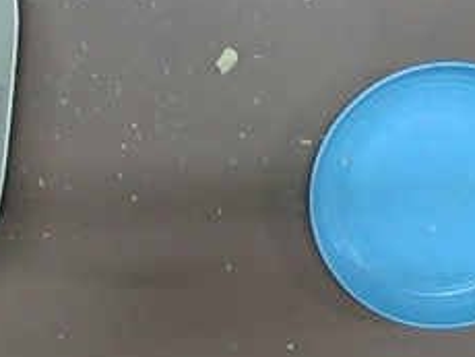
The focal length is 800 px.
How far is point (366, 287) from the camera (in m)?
0.60
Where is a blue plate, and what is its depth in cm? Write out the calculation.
Pixel: (445, 184)
Edge pixels: (445, 62), (445, 327)
Apparent size = 327 - 62 = 265 px
Actual size ~ 19.8 cm
Depth = focal length * actual size / apparent size = 800 * 19.8 / 265 = 59.8 cm
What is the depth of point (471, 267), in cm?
60.6
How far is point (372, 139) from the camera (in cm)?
59.3
